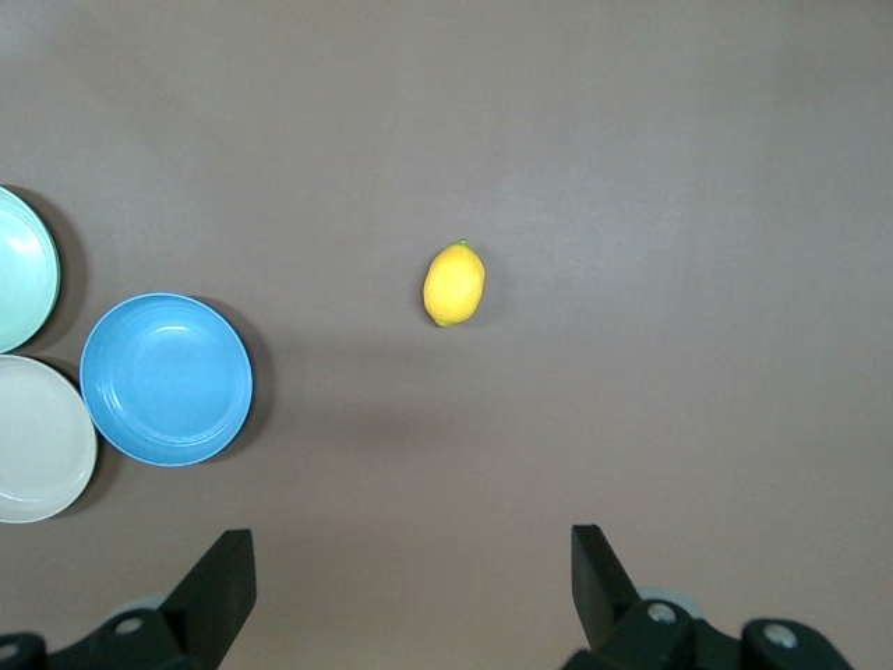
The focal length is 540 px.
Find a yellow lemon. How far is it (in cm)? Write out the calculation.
Pixel: (454, 282)
Edge pixels: (425, 306), (482, 264)
Size in pixels = √((482 - 425)² + (306 - 264)²) = 71 px
Physical size ≈ 7.3 cm
Depth = focal length × physical size / size in pixels = 540 × 7.3 / 71 = 55.5 cm
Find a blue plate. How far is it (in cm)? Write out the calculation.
Pixel: (165, 369)
Edge pixels: (166, 293), (166, 465)
Size in pixels = 465 - 293 = 172 px
Physical size ≈ 19.9 cm
Depth = focal length × physical size / size in pixels = 540 × 19.9 / 172 = 62.5 cm
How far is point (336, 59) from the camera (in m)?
0.586
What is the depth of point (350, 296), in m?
0.613
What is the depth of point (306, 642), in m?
0.663
